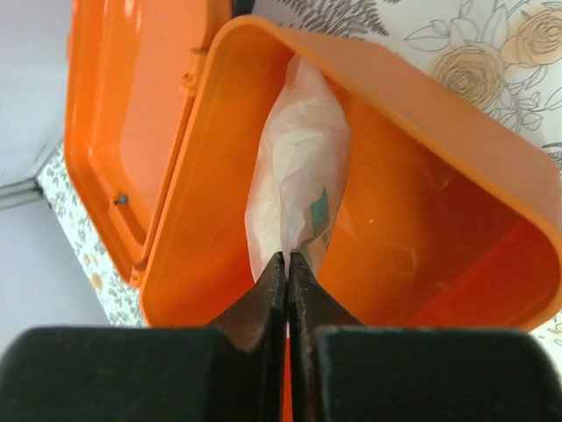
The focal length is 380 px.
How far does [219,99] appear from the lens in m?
0.179

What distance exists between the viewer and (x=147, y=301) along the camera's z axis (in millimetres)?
263

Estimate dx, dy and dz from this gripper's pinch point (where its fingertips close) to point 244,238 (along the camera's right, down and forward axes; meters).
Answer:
(-0.033, 0.003, 0.169)

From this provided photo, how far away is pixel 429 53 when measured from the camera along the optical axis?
0.733 feet

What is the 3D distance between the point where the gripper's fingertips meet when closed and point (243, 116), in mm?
90

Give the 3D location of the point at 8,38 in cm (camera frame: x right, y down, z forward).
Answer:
(-22.0, -13.9, 31.1)

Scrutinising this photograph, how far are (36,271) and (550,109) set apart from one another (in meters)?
0.727

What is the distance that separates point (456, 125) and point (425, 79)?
0.220 ft

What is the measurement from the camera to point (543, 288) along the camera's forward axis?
4.85 inches

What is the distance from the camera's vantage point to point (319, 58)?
13.1 centimetres

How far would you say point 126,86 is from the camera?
0.306m

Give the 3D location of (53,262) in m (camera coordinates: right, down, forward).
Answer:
(-0.395, 0.089, 0.663)

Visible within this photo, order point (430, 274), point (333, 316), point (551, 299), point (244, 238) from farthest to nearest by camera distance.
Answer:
point (244, 238), point (430, 274), point (551, 299), point (333, 316)

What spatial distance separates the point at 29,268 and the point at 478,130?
70.4cm

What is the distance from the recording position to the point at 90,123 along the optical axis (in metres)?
0.327

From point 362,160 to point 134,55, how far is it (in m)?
0.190

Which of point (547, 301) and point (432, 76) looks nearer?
point (547, 301)

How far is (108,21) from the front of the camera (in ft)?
0.900

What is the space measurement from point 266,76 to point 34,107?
36.7cm

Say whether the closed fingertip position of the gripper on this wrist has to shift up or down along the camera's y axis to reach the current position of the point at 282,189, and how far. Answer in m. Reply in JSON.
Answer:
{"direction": "up", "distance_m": 0.029}

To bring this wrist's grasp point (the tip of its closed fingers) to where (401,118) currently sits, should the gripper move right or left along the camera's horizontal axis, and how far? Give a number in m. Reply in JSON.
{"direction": "right", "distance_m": 0.035}

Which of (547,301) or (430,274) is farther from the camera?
(430,274)

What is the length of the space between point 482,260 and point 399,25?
15.4 centimetres

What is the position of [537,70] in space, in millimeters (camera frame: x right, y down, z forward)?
(135, -74, 195)

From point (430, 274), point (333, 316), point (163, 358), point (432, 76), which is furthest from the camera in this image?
point (430, 274)

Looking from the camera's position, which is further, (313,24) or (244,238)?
(244,238)

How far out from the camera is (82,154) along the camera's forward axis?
339 millimetres
